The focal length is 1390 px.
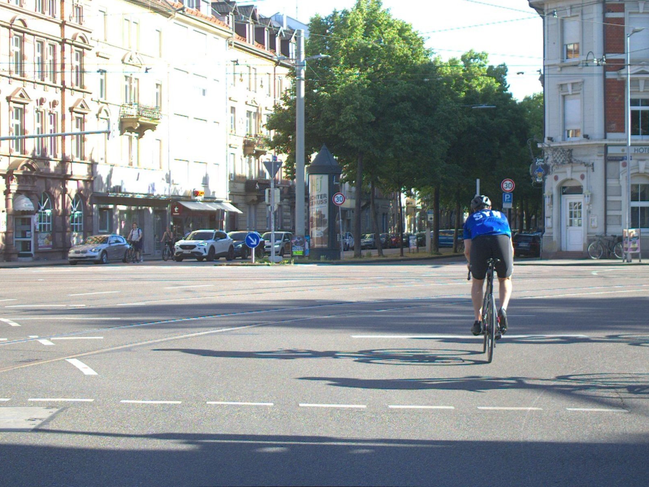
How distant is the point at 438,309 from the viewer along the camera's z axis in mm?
21864

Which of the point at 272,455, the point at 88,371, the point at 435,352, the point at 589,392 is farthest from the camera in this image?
the point at 435,352

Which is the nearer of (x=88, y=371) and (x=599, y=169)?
(x=88, y=371)

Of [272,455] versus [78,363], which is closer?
[272,455]

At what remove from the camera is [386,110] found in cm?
6947

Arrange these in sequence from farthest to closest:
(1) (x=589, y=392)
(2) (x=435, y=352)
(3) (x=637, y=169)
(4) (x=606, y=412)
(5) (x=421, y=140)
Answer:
(5) (x=421, y=140)
(3) (x=637, y=169)
(2) (x=435, y=352)
(1) (x=589, y=392)
(4) (x=606, y=412)

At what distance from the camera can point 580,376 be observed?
13194 mm

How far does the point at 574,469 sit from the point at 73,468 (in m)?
3.01

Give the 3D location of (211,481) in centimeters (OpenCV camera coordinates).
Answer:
(-64, 134, 786)

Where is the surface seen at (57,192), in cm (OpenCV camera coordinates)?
(-1391, -263, 7228)

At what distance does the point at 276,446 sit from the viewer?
9.09 metres

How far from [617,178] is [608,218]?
5.51 ft

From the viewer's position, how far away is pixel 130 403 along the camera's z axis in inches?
427

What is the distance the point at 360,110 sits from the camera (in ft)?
217

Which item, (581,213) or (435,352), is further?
(581,213)

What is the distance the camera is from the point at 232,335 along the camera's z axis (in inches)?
666

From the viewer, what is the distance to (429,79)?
69205mm

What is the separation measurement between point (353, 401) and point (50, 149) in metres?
61.5

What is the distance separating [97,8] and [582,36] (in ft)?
94.6

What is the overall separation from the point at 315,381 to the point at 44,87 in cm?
5984

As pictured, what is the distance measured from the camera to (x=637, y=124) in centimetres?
5770

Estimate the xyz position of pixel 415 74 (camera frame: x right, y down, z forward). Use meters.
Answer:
(4.53, -8.41, 69.54)

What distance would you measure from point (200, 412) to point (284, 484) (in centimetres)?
255
